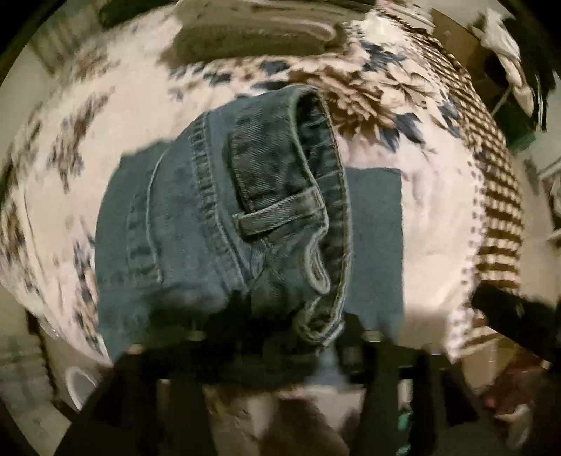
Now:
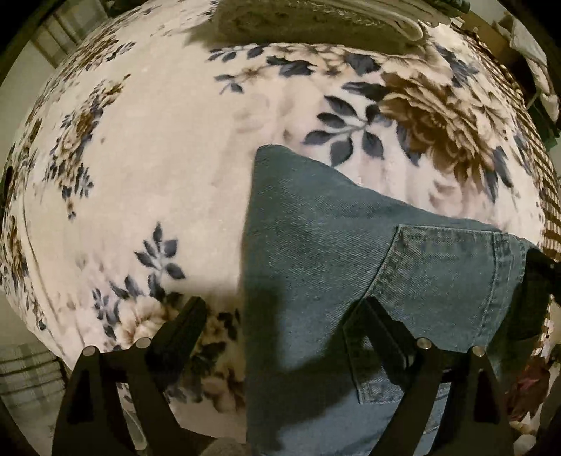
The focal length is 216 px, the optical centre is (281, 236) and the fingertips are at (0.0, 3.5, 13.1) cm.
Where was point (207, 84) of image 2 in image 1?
[162, 95]
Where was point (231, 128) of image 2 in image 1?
[172, 124]
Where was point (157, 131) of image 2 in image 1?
[128, 129]
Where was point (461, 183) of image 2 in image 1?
[347, 138]
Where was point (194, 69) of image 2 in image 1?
[157, 84]
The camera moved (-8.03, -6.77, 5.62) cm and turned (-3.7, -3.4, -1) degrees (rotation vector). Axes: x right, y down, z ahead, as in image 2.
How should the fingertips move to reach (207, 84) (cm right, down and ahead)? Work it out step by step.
Match in image 1: (162, 95)
Lens distortion: too large to triangulate
Depth ≈ 16.6 cm
Right of the camera ≈ -7.5 cm
Down from the camera ≈ -15.2 cm
From the fingertips = (right, down, depth) - fingertips = (-7.5, -15.2, 16.6) - (0.0, 3.5, 13.1) = (-7.5, -18.7, 3.5) cm
Is that point where the fingertips would close? no
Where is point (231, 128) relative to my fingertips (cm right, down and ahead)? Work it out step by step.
Match in image 1: (172, 124)
Lens distortion: too large to triangulate
Depth ≈ 15.9 cm
Right of the camera ≈ -4.1 cm
Down from the camera ≈ -8.9 cm
From the fingertips = (right, down, depth) - fingertips = (-4.1, -8.9, 15.9) - (0.0, 3.5, 13.1) = (-4.1, -12.4, 2.8) cm
Is that point where the fingertips would close? no
